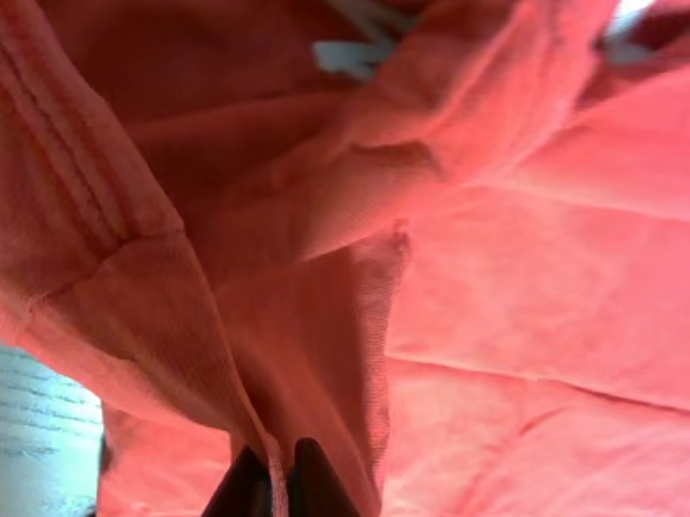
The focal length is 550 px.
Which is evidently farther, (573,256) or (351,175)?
(573,256)

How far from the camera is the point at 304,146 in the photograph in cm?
16.5

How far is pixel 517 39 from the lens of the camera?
0.530 feet

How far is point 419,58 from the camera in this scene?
0.527 feet

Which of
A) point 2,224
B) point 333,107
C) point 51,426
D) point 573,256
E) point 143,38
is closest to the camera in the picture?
point 2,224

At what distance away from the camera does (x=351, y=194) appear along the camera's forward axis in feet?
0.56

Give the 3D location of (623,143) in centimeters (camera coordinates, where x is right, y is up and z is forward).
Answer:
(9.6, 4.0, 20.6)

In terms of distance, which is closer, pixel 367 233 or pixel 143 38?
pixel 143 38

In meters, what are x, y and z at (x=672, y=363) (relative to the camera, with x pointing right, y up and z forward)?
(0.157, -0.051, 0.287)

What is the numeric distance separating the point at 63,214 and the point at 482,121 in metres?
0.12

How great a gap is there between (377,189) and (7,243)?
0.10 m

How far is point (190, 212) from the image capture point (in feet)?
0.53

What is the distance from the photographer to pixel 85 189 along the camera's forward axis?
0.374 ft

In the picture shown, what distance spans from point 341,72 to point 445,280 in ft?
0.31

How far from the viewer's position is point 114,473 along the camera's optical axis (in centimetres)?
19.6

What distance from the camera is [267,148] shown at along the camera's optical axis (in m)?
0.16

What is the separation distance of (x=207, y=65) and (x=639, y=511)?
346 millimetres

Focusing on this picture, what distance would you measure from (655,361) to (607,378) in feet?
0.09

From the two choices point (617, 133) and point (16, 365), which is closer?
point (16, 365)

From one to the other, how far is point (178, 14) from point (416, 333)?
0.477 ft

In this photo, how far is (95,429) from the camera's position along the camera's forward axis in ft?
0.63

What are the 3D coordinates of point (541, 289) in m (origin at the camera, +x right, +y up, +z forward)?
(0.080, -0.013, 0.239)

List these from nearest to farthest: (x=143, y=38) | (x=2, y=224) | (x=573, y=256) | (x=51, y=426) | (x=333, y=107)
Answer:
1. (x=2, y=224)
2. (x=143, y=38)
3. (x=333, y=107)
4. (x=51, y=426)
5. (x=573, y=256)
